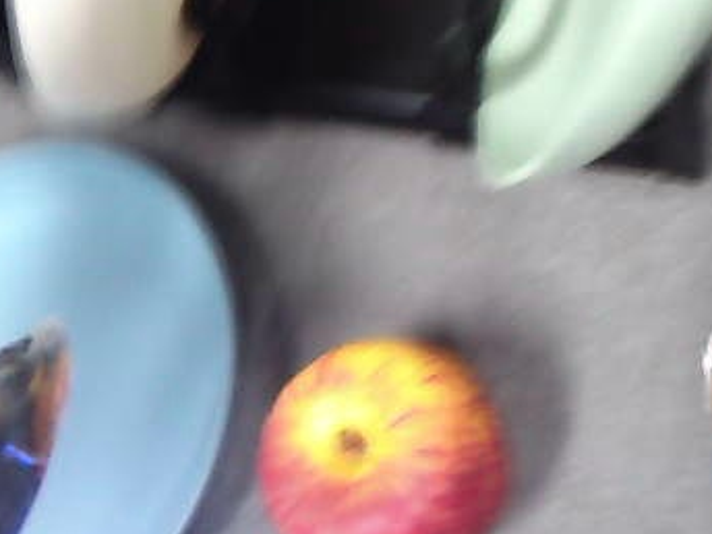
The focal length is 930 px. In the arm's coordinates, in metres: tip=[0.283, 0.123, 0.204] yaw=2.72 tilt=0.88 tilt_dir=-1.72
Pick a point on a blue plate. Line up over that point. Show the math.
Blue plate: at (121, 321)
Where the gripper would land: (570, 516)
Error right in the picture: about -0.172 m
Error up in the picture: about 0.076 m
Picture right, in the arm's axes = (cos(yaw), sin(yaw)) = (cos(2.72), sin(2.72)) = (-0.912, 0.409)
Picture up, in the arm's axes = (-sin(yaw), cos(yaw)) = (-0.409, -0.912)
Move = error right * picture right + error up * picture up = -0.172 * (-0.912, 0.409) + 0.076 * (-0.409, -0.912) = (0.126, -0.140) m
Goal = tip + move = (0.283, 0.123) + (0.126, -0.140) = (0.409, -0.017) m
Distance to move = sqrt(0.126^2 + (-0.140)^2) = 0.188 m
Lined up before the move (within 0.02 m)? 0.188 >= 0.02, so no
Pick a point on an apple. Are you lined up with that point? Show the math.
Apple: at (383, 458)
Where the gripper would land: (570, 516)
Error right in the picture: about -0.042 m
Error up in the picture: about 0.008 m
Picture right, in the arm's axes = (cos(yaw), sin(yaw)) = (cos(2.72), sin(2.72)) = (-0.912, 0.409)
Picture up, in the arm's axes = (-sin(yaw), cos(yaw)) = (-0.409, -0.912)
Move = error right * picture right + error up * picture up = -0.042 * (-0.912, 0.409) + 0.008 * (-0.409, -0.912) = (0.035, -0.024) m
Goal = tip + move = (0.283, 0.123) + (0.035, -0.024) = (0.318, 0.099) m
Distance to move = sqrt(0.035^2 + (-0.024)^2) = 0.042 m
Lined up (within 0.02 m)? 0.042 >= 0.02, so no
